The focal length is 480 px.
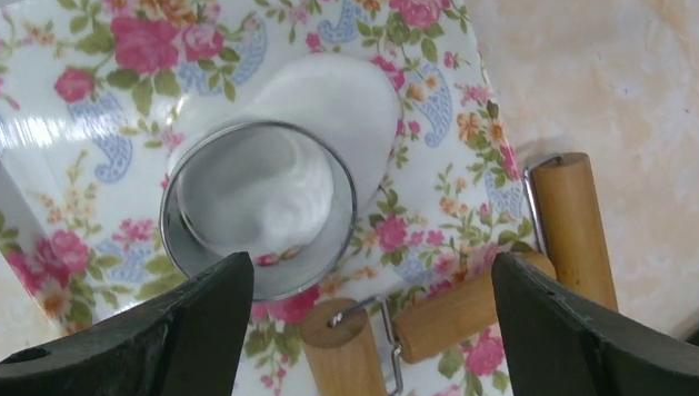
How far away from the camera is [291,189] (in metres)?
0.22

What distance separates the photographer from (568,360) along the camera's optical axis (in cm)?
8.7

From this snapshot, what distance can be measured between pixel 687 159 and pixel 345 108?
0.801 feet

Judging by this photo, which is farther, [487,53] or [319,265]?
[487,53]

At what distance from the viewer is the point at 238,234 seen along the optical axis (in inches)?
8.52

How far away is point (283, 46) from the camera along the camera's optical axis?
214mm

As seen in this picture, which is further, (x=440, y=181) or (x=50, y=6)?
(x=440, y=181)

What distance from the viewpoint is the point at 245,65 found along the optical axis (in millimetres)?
210

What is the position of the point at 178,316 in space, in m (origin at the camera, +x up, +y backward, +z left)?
(-0.023, -0.096, 0.033)

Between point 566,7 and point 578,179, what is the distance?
3.87 inches

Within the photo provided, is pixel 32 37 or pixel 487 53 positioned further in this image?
pixel 487 53

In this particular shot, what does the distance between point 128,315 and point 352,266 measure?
0.473 ft

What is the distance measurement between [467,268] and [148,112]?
171 mm

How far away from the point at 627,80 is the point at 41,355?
308 millimetres

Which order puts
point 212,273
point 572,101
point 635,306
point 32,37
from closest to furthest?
1. point 212,273
2. point 32,37
3. point 572,101
4. point 635,306

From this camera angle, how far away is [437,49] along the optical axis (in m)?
0.24

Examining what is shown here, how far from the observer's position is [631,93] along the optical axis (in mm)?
279

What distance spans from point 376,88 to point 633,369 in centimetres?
16.1

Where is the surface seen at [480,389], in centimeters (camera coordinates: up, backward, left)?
(-10.9, -26.7, -7.5)

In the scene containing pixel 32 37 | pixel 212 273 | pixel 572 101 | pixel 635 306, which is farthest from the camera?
pixel 635 306

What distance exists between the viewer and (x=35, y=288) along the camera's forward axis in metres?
0.19

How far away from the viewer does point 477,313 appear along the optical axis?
0.23 m

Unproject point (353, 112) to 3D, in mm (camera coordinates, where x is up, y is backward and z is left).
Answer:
(36, -206, -2)
